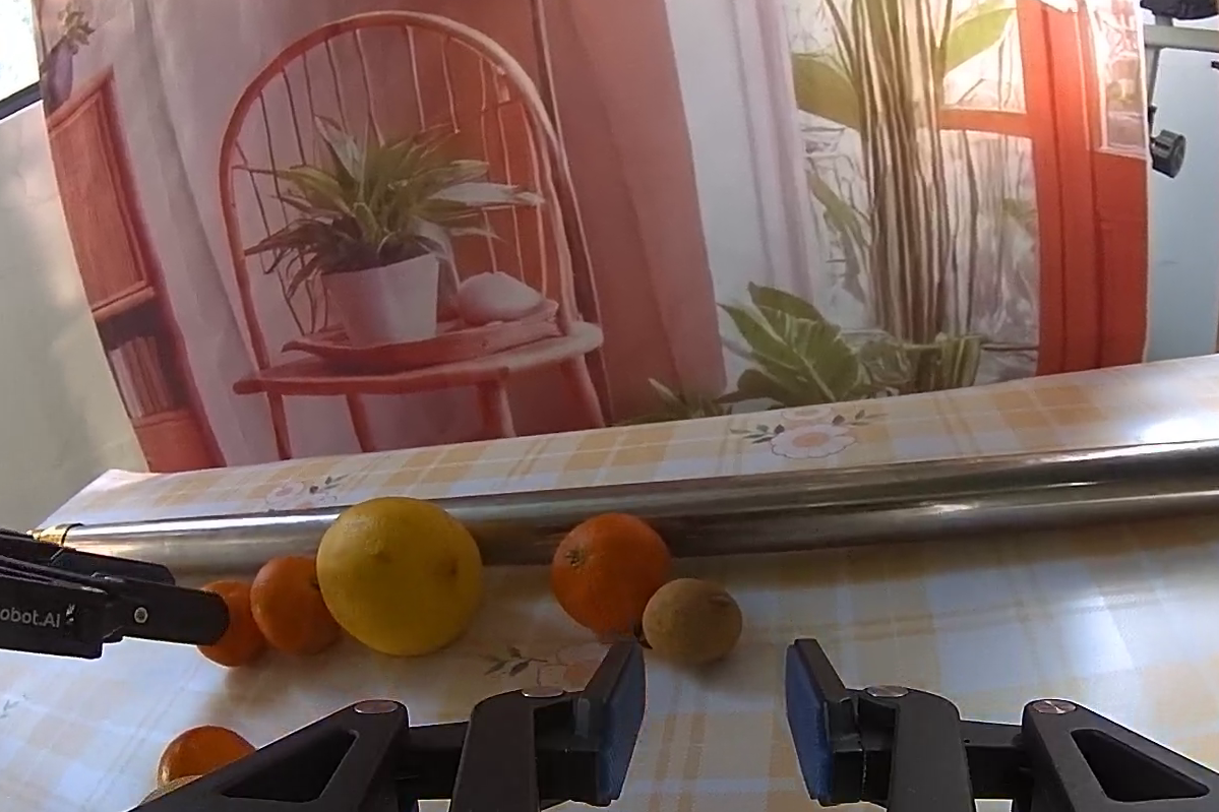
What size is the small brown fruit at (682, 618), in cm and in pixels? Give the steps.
True size ≈ 2.9 cm
Edges: (647, 604), (738, 640)
Apparent size = √((738 - 647)² + (640 - 604)²) = 98 px
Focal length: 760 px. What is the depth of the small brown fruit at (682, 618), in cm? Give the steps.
Distance from the camera = focal length × true size / apparent size = 760 × 2.9 / 98 = 22.5 cm
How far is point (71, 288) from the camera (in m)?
0.877
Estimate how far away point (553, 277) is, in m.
0.672
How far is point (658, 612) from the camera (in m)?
0.219
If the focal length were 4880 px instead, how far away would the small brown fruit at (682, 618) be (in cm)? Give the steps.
Distance from the camera = focal length × true size / apparent size = 4880 × 2.9 / 98 = 144.4 cm
